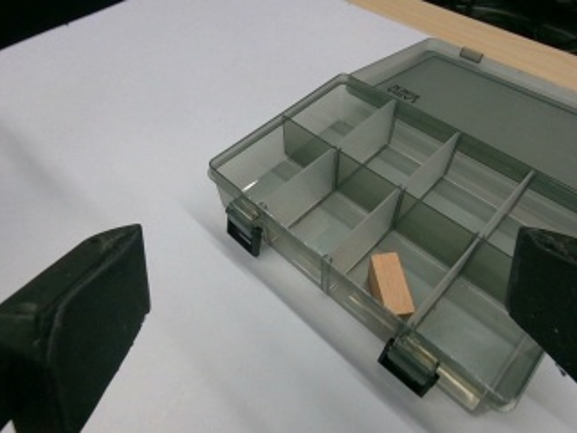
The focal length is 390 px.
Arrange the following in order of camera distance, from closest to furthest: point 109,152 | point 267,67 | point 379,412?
1. point 379,412
2. point 109,152
3. point 267,67

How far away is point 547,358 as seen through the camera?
0.664ft

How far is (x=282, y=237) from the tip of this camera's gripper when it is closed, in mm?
106

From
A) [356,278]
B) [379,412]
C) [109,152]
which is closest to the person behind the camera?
[379,412]

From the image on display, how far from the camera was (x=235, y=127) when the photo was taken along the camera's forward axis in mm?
320

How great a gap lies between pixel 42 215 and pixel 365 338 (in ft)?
0.759

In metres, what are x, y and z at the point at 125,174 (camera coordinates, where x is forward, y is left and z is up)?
(0.293, 0.122, 0.032)

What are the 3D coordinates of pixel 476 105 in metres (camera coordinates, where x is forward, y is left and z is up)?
(0.315, -0.153, 0.090)

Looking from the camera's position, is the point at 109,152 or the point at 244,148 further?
the point at 109,152

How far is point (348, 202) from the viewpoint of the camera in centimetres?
26.6

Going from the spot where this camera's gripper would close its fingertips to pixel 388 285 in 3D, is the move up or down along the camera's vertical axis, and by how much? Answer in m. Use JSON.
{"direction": "down", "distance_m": 0.029}

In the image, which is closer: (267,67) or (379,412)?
(379,412)

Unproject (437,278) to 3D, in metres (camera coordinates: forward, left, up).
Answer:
(0.229, -0.087, -0.037)

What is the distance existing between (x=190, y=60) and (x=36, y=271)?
239 millimetres

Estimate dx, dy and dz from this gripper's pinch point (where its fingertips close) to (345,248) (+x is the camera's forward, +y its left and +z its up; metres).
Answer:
(0.096, -0.020, -0.010)

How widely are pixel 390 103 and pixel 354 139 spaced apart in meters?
0.037

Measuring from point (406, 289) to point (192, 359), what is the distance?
0.390 feet

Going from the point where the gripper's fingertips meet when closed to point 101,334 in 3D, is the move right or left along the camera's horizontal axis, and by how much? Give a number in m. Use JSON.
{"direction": "left", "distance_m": 0.042}

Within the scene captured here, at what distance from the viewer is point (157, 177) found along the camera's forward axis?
289mm

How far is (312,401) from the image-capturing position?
19.4cm

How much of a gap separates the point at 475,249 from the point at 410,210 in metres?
0.040

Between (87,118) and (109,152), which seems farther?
(87,118)

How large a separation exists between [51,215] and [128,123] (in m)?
0.100

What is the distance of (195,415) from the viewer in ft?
0.632

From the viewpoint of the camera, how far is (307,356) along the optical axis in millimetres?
208

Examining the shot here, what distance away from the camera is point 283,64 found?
0.371 metres

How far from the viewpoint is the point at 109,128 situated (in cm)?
32.5
